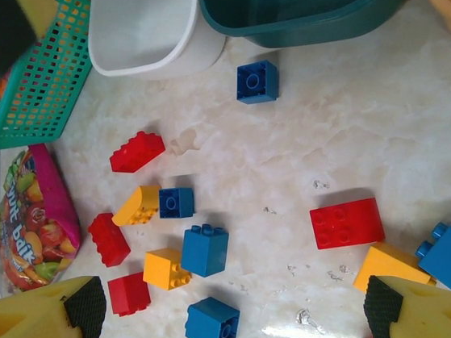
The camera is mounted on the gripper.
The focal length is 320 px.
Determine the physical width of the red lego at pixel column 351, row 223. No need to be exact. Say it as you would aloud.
three centimetres

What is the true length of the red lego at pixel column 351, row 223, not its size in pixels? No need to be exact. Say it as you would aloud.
five centimetres

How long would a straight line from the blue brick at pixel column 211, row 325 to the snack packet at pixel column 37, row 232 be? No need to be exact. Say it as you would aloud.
thirty centimetres

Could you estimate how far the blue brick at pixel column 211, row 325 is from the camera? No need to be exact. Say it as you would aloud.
twenty-nine centimetres

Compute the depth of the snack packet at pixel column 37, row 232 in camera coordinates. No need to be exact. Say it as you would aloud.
forty-four centimetres

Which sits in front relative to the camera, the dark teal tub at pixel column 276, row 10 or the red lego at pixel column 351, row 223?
the red lego

